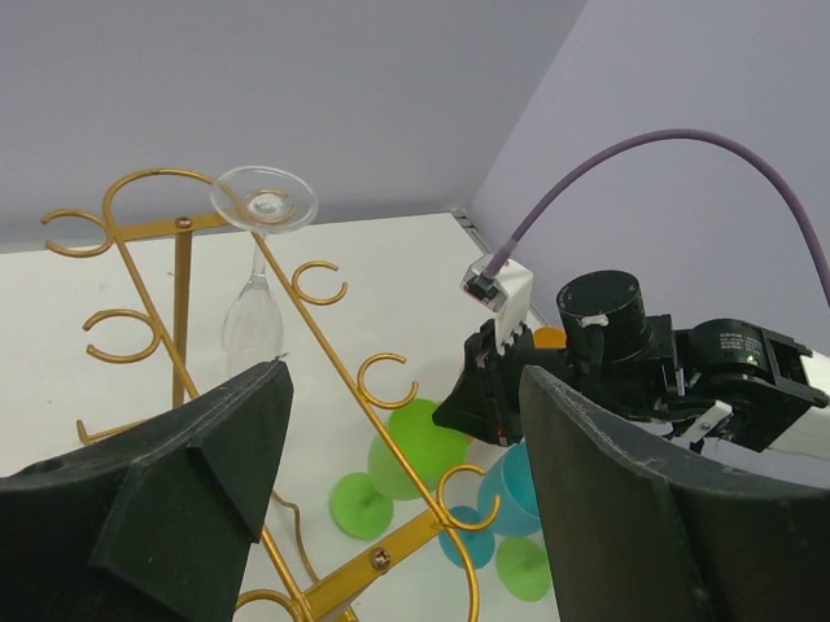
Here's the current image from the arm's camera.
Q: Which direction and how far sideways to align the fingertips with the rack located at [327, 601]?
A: 3.5 cm left to line up with the rack located at [327, 601].
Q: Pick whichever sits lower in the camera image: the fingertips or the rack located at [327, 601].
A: The rack located at [327, 601] is lower in the camera image.
